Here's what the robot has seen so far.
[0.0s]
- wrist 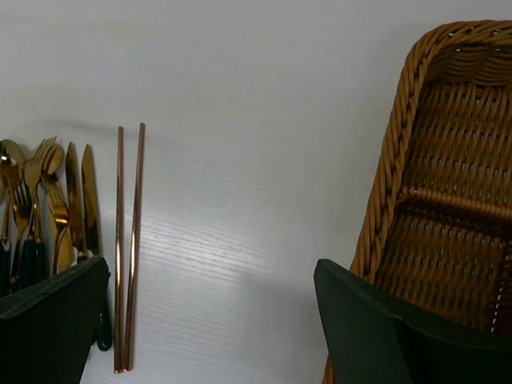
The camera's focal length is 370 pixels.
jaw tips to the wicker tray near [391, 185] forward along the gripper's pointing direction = 9 cm
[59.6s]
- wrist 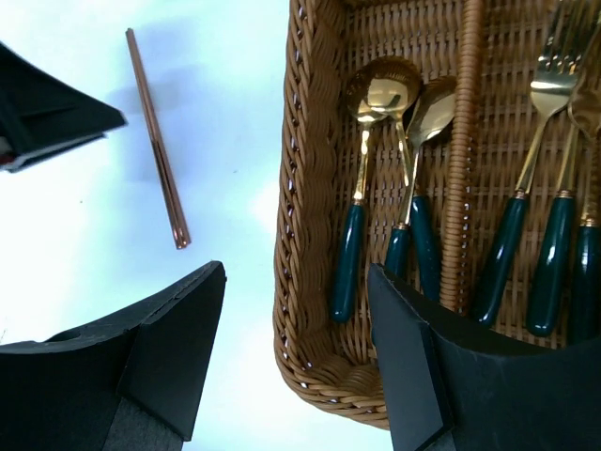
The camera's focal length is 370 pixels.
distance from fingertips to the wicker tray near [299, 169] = 9 cm
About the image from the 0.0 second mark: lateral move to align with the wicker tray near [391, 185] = 12 cm right
